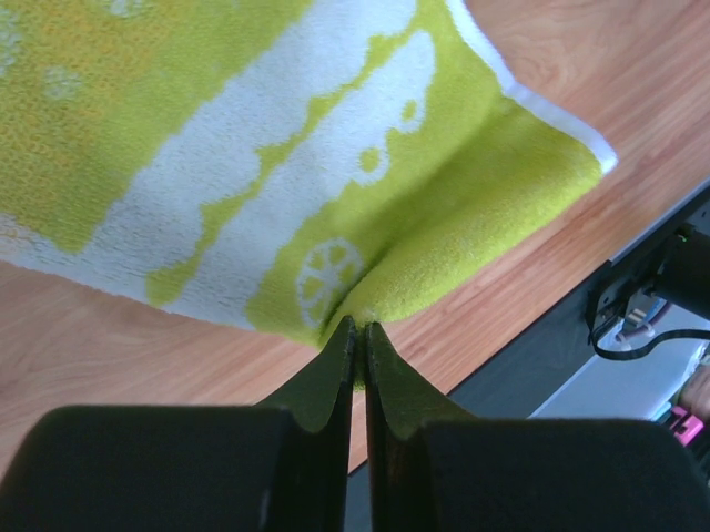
1. Which of the cloth at column 334, row 166 and pixel column 140, row 177 is at the front, depth-wise?
pixel column 140, row 177
2. Between pixel column 656, row 108 and pixel column 275, row 284, which is nearer the lens?
pixel column 275, row 284
3. So how far away from us is pixel column 636, row 109 in this picture?
250 mm
4. Estimate the camera's range to pixel column 661, row 77.
250 mm
5. Would you say pixel column 242, row 386 or pixel column 261, row 204 is farther from the camera?
pixel column 242, row 386
